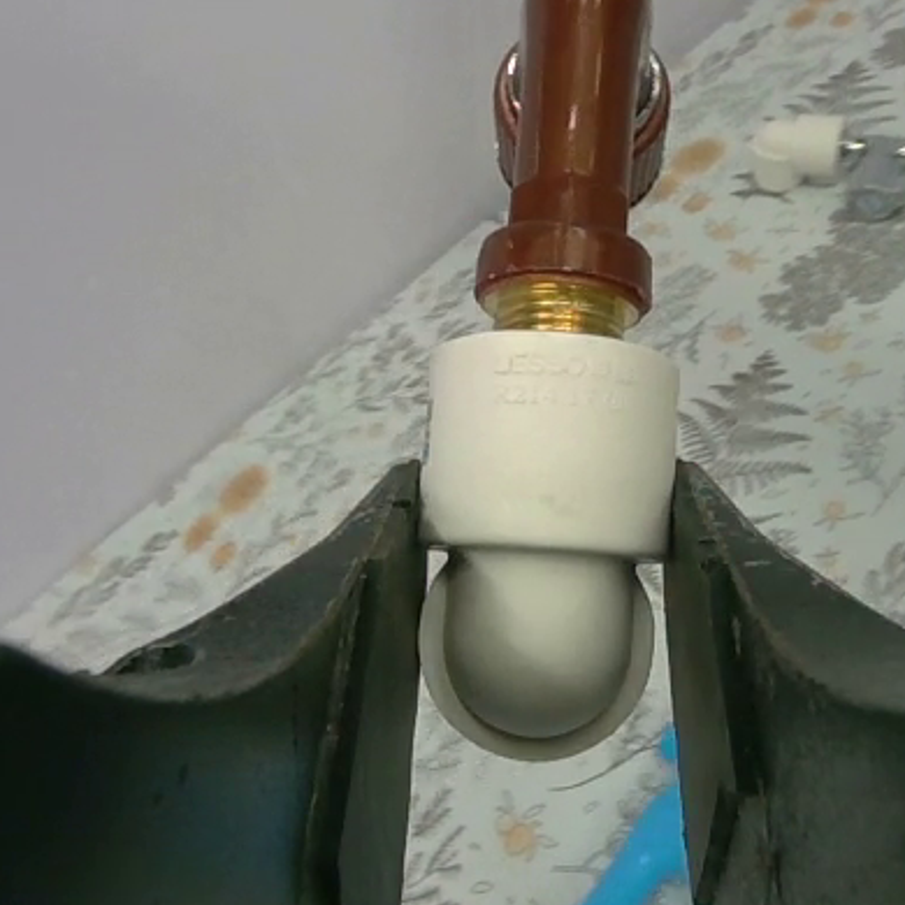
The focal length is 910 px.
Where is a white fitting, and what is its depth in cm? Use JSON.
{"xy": [546, 474], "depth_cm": 11.8}
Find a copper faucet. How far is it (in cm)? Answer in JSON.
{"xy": [583, 89], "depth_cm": 14.1}
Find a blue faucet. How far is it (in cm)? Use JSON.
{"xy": [650, 862], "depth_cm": 34.3}
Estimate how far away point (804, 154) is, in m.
0.573
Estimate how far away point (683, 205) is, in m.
0.642
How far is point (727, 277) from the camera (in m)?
0.574
